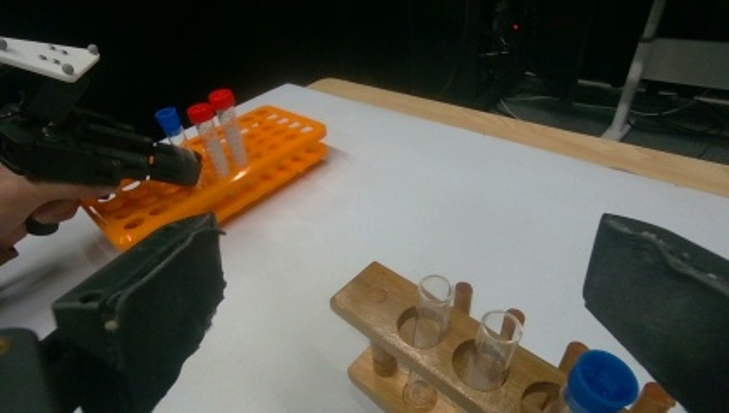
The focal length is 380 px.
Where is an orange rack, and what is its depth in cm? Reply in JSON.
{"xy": [148, 203], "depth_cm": 35.1}
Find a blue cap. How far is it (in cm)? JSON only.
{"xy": [600, 381], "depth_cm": 11.0}
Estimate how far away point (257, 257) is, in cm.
34.2
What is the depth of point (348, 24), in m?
1.717
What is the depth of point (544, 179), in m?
0.385
